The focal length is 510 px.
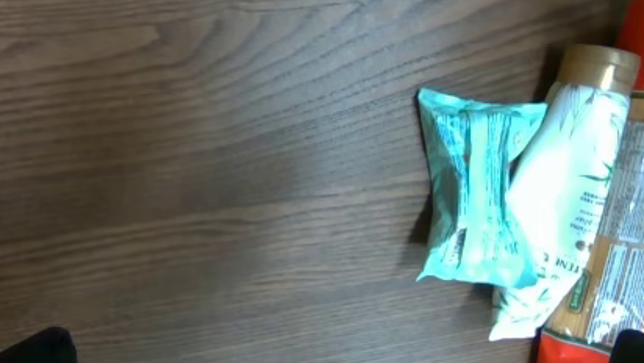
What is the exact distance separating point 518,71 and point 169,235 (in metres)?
0.27

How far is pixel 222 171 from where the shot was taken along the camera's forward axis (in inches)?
13.39

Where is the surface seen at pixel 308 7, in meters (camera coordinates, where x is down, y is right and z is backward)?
(-0.114, -0.009, -0.331)

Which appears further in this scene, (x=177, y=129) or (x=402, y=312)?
(x=402, y=312)

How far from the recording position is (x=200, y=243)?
0.35 m

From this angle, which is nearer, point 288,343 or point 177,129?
point 177,129

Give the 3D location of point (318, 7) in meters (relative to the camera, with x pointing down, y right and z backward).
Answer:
(-0.114, -0.002, -0.332)

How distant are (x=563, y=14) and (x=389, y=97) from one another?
0.457 ft

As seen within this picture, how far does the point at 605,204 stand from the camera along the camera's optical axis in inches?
13.29

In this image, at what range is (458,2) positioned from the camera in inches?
13.52

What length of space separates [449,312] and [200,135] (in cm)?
22.0

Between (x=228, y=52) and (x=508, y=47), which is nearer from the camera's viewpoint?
(x=228, y=52)

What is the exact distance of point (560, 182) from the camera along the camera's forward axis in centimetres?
33.5

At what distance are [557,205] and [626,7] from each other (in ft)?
0.52

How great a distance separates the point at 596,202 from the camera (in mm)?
330

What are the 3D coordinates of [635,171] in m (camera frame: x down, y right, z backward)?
(-0.007, 0.208, -0.329)

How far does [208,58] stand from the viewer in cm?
32.8

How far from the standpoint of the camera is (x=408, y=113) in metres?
0.35

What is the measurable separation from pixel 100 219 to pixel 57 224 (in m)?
0.03

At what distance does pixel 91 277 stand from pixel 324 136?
0.593 feet

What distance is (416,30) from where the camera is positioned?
34.3 cm
